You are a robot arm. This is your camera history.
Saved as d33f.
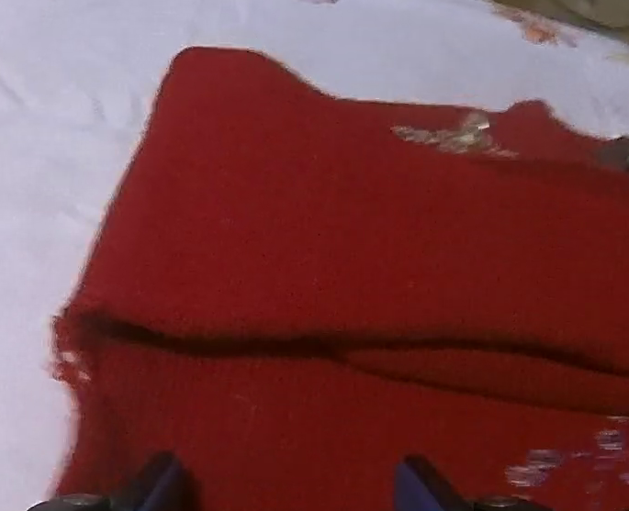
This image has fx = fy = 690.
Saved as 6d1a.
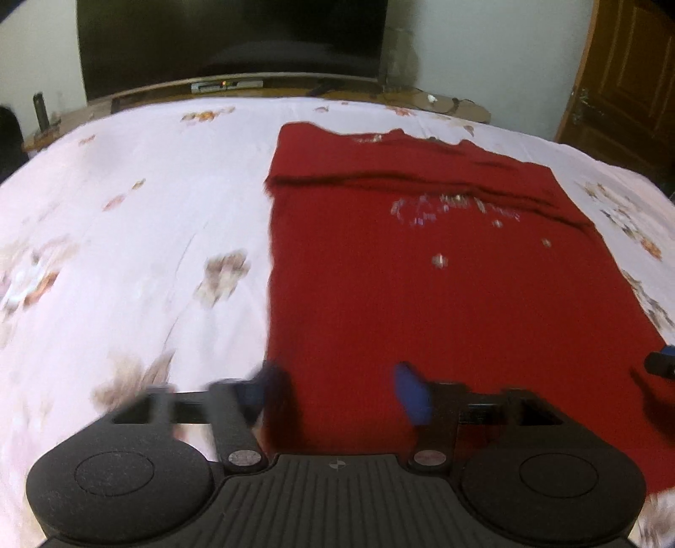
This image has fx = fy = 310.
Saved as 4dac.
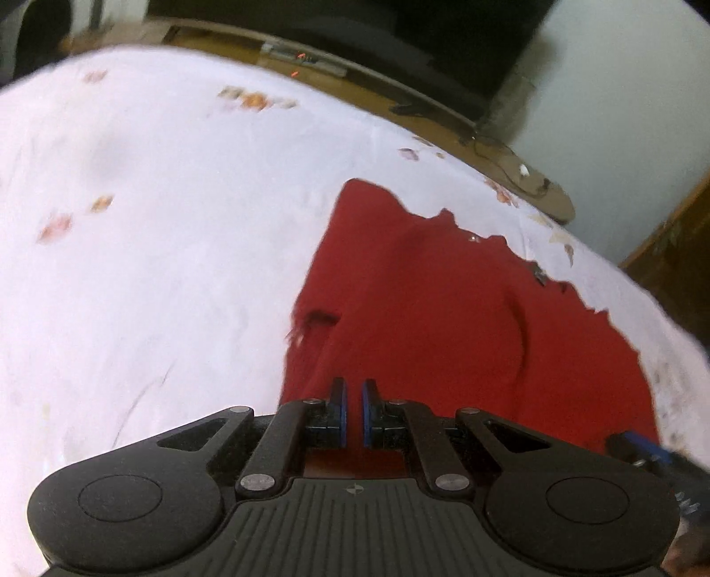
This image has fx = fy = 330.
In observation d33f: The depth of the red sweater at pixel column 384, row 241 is 231 millimeters.
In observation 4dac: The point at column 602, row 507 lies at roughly 42 millimeters from the camera.
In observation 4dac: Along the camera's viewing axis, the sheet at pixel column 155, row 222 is 196 millimeters out.
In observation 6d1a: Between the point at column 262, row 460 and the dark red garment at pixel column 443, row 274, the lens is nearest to the point at column 262, row 460.
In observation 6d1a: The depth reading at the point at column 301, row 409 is 159 millimeters.
